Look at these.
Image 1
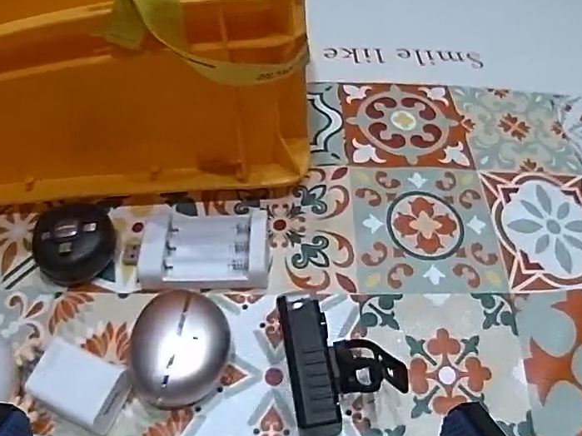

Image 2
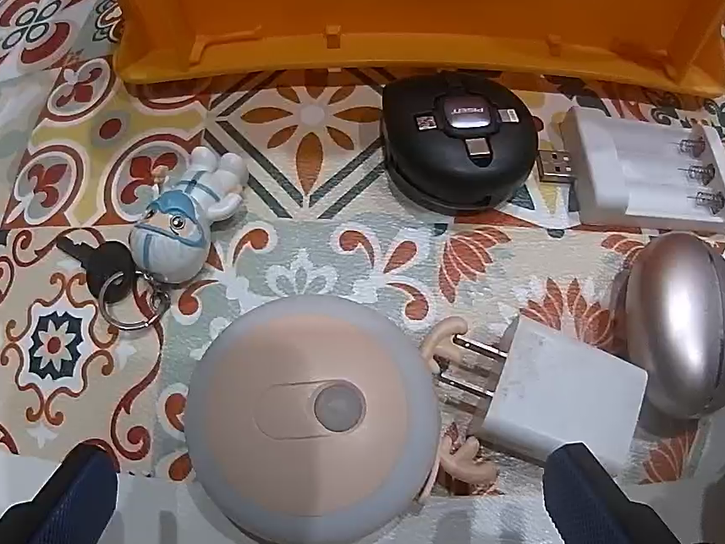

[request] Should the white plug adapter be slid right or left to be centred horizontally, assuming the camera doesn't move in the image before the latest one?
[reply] right
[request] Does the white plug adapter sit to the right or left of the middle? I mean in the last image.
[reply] right
